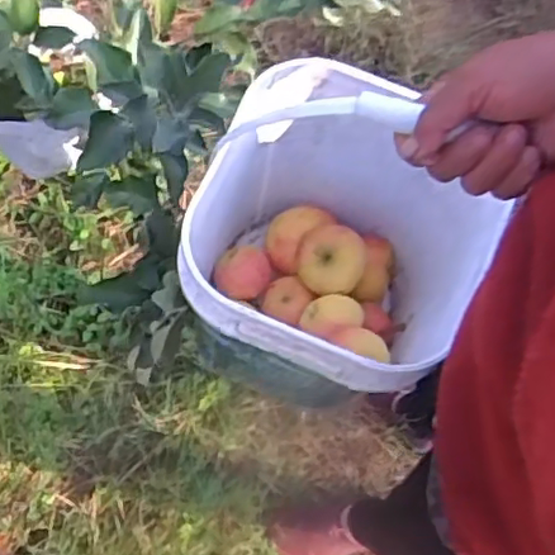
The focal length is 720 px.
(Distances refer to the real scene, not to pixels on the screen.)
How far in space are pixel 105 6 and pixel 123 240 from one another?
19.63 inches

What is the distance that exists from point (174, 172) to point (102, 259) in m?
0.67

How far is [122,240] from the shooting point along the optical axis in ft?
4.31

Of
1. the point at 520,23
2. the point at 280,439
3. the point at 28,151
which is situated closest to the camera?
the point at 28,151

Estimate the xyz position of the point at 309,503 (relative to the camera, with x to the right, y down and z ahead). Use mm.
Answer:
(55, 391, 1235)

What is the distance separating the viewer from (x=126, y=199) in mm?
849

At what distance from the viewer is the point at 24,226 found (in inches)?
52.23

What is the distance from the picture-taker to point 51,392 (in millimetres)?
1209

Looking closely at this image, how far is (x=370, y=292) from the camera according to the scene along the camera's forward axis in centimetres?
81.9

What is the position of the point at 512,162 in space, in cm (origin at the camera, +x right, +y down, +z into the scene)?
(13.6, -6.6, 45.1)

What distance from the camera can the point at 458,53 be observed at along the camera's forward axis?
1536 millimetres

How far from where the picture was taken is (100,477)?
1.22 m

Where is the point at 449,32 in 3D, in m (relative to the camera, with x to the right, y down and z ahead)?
(0.328, -0.472, 1.507)

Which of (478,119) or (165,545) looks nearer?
(478,119)

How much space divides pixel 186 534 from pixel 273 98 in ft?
2.52

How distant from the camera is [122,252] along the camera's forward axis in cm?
130.8

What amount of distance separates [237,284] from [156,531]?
22.37 inches

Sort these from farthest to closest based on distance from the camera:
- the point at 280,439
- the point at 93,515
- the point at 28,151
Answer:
the point at 280,439 → the point at 93,515 → the point at 28,151

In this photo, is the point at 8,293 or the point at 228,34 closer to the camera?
the point at 228,34

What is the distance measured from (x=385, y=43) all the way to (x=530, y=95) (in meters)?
1.12

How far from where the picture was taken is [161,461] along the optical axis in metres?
1.19

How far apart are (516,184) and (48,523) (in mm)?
953
